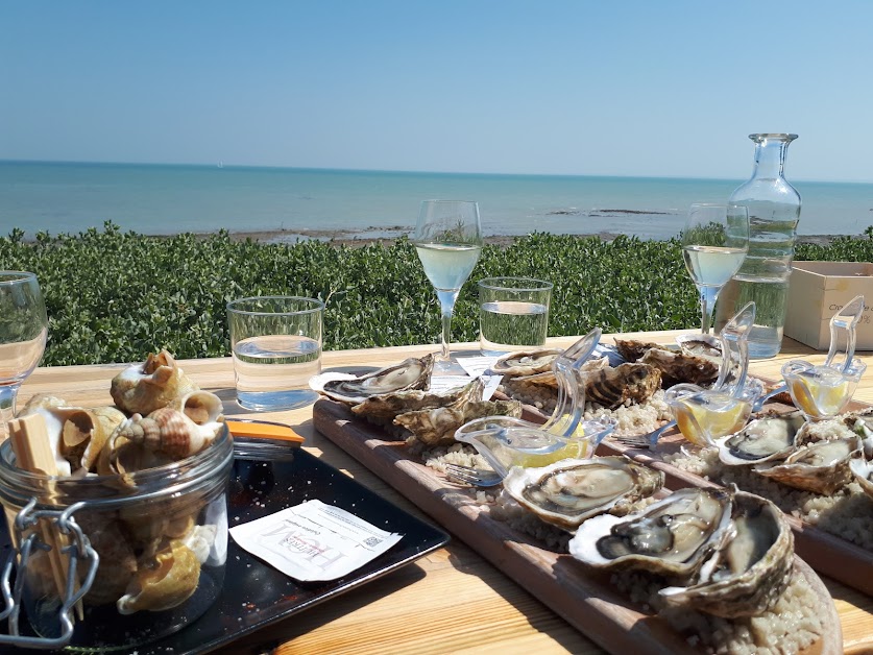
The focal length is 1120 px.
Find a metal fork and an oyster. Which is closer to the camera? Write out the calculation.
Metal fork: at (662, 429), depth ≈ 85.2 cm
Oyster: at (657, 534), depth ≈ 64.7 cm
Comparison: 64.7 < 85.2
Closer: oyster
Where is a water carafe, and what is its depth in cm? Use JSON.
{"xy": [766, 246], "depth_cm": 128.7}
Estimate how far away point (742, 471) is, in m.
0.770
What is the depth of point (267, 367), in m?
0.986
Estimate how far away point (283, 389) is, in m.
1.004
